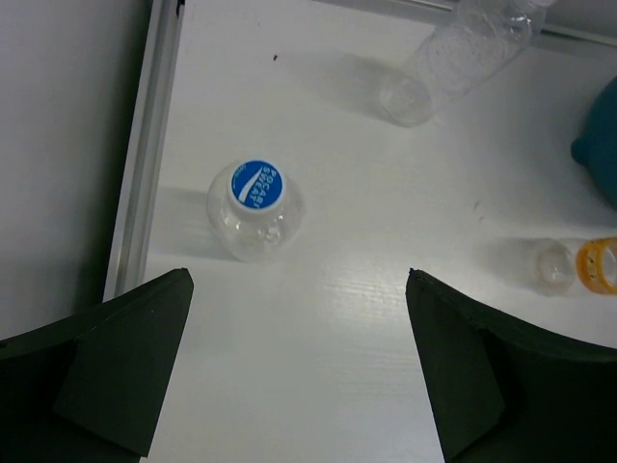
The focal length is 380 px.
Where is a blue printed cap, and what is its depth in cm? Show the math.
Position in the image: (255, 183)
Edges: (229, 186), (283, 186)
Size in the image = 283 - 229 = 54 px
Real size ≈ 2.6 cm
Distance from the camera = focal length * real size / size in the image = 380 * 2.6 / 54 = 18.3 cm
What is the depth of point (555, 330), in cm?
42.8
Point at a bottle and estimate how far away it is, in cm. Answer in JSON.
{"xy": [487, 33], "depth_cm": 28.0}
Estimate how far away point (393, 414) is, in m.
0.385
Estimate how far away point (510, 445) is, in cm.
7.5
